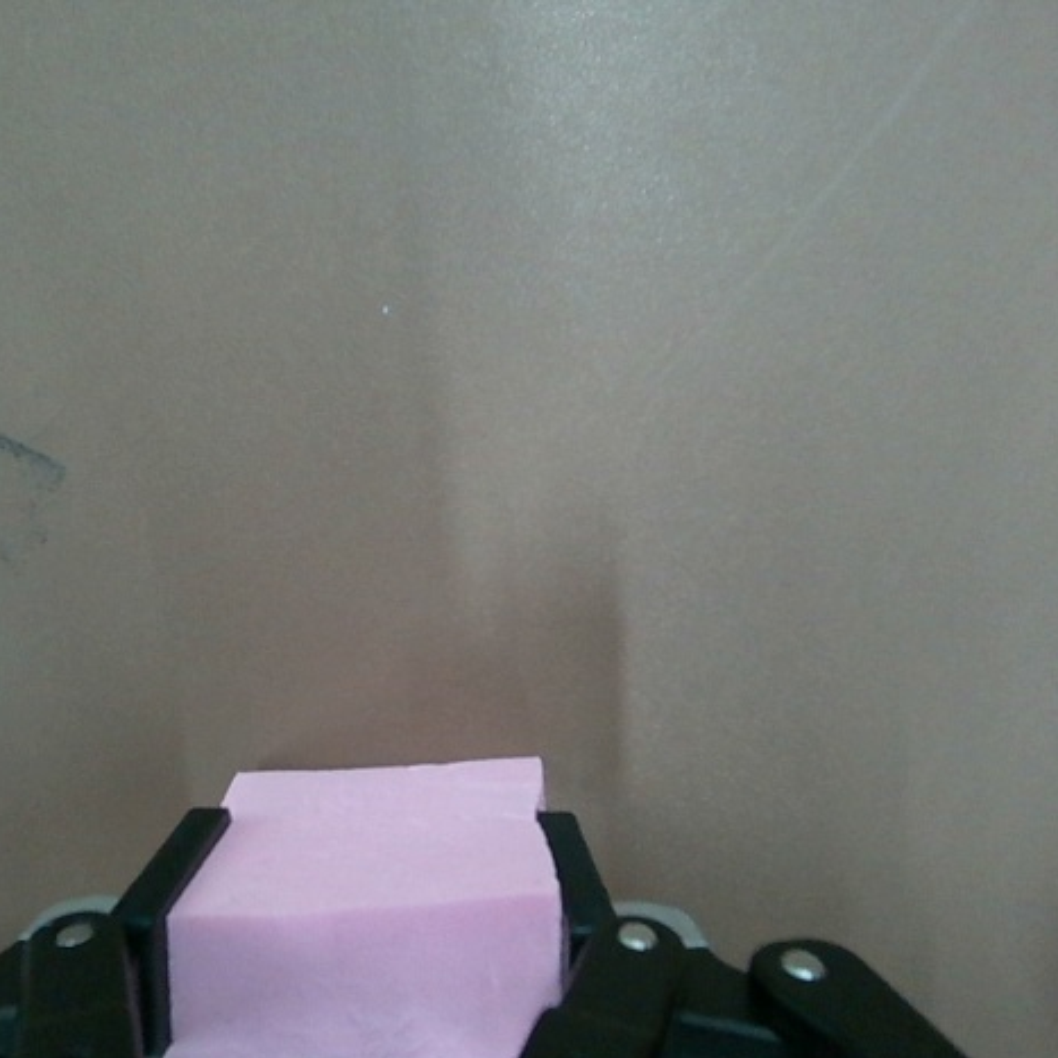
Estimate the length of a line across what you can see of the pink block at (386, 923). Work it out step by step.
Actual size ≈ 5.4 cm
Endpoints: (168, 923), (560, 923)
Apparent size = 560 - 168 = 392 px
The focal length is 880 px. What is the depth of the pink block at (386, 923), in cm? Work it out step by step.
Distance from the camera = focal length · actual size / apparent size = 880 · 5.4 / 392 = 12.1 cm
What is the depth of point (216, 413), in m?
0.177
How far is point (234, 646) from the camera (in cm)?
18.0
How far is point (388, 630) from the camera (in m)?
0.178
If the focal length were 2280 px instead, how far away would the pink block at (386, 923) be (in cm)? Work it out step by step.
Distance from the camera = focal length · actual size / apparent size = 2280 · 5.4 / 392 = 31.4 cm
